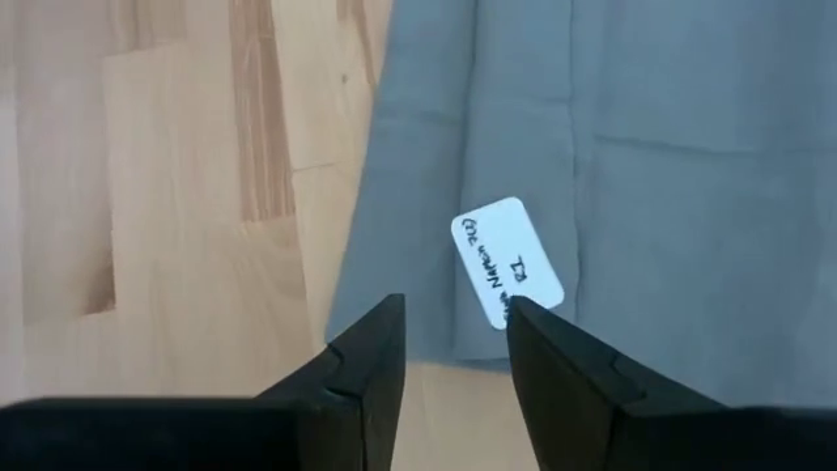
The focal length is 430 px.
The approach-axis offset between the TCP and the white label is 8.2 centimetres.
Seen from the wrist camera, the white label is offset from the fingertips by 2.9 centimetres right.
